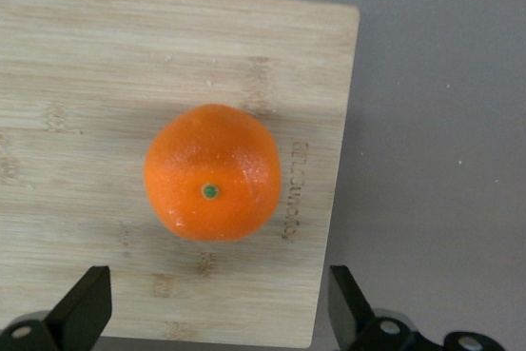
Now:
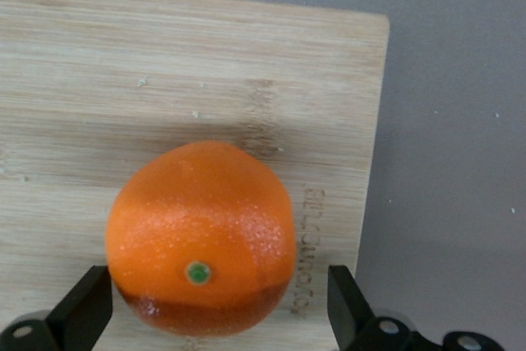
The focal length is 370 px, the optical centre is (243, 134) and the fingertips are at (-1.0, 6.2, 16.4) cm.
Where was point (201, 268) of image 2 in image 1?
[212, 188]
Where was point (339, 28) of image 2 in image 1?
[319, 16]
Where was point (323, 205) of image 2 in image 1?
[307, 155]
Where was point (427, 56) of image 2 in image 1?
[392, 38]
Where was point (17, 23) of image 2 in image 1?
[74, 13]
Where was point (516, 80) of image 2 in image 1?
[464, 58]
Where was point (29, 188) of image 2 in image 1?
[82, 140]
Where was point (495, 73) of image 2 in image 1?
[447, 53]
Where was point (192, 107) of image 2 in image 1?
[206, 78]
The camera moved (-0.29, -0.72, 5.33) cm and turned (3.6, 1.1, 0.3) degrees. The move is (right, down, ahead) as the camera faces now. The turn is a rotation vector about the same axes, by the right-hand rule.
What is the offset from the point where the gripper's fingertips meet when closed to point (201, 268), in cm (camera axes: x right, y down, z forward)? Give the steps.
In image 1: (212, 188)
Lens distortion: small
Without the rotation = (212, 188) rotated by (-3.6, -1.1, -0.3) degrees = (205, 212)
Disparity in y = 212 − 268 = -56 px
Pixels from centre = 212 − 134 = 78 px
Depth = (focal length × move down − pixels from centre × move ahead) ÷ disparity = (370 × (-0.72) − 78 × 5.33) ÷ (-56) = (-266.4 − 415.74) ÷ (-56) = -682.14 ÷ (-56) = 12.2 cm
Right of the camera = (x − centre x) × depth ÷ focal length = (201 − 243) × 12.2 ÷ 370 = -1.4 cm
Down from the camera = (y − centre y) × depth ÷ focal length = (268 − 134) × 12.2 ÷ 370 = 4.4 cm
Offset = (right, down, depth) − fingertips = (-1.4, 4.4, 12.2) − (-1.0, 6.2, 16.4) = (-0.4, -1.8, -4.2) cm
If I closed now, would that point be between the fingertips? no
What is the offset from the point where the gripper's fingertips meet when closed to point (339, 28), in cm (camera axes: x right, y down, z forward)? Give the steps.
In image 1: (319, 16)
Lens distortion: small
Without the rotation = (319, 16) rotated by (-3.6, -1.1, -0.3) degrees = (310, 41)
Disparity in x = 310 − 339 = -29 px
Pixels from centre = 310 − 243 = 67 px
Depth = (focal length × move right − pixels from centre × move ahead) ÷ disparity = (370 × (-0.29) − 67 × 5.33) ÷ (-29) = (-107.3 − 357.11) ÷ (-29) = -464.41 ÷ (-29) = 16.0 cm
Right of the camera = (x − centre x) × depth ÷ focal length = (339 − 243) × 16.0 ÷ 370 = 4.2 cm
Down from the camera = (y − centre y) × depth ÷ focal length = (28 − 134) × 16.0 ÷ 370 = -4.6 cm
Offset = (right, down, depth) − fingertips = (4.2, -4.6, 16.0) − (-1.0, 6.2, 16.4) = (5.2, -10.8, -0.4) cm
If I closed now, would that point be between the fingertips? no
